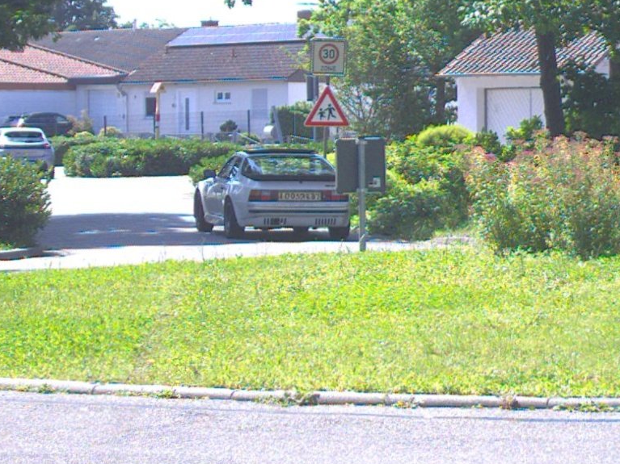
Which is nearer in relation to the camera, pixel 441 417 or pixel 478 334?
pixel 441 417

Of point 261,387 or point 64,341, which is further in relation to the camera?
point 64,341

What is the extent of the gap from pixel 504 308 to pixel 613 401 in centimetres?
365

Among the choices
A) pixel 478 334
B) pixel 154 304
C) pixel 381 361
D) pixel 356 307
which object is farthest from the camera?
pixel 154 304

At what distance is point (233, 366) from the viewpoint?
14355mm

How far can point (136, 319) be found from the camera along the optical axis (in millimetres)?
16563

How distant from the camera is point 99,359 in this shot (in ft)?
48.9

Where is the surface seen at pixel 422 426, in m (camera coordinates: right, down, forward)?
(0.51, 0.88, 12.65)

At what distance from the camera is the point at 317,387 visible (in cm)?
1348

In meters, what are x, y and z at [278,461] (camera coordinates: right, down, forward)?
(-0.13, 0.95, 11.59)

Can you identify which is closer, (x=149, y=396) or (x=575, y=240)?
(x=149, y=396)

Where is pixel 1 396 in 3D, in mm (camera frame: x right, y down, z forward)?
(-1540, 816, 13935)

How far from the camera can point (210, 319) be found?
1659cm

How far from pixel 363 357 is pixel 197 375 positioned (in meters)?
1.04

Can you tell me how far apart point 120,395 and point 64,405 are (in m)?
0.41

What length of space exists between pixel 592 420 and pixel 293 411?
4.69 ft

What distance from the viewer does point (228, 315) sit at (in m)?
16.8

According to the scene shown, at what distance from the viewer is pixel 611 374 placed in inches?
536

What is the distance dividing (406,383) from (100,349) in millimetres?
2329

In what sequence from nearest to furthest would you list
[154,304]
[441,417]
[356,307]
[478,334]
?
[441,417] < [478,334] < [356,307] < [154,304]

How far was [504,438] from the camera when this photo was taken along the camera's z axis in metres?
12.1

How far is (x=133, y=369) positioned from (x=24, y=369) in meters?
0.68

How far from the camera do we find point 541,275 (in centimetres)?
1790
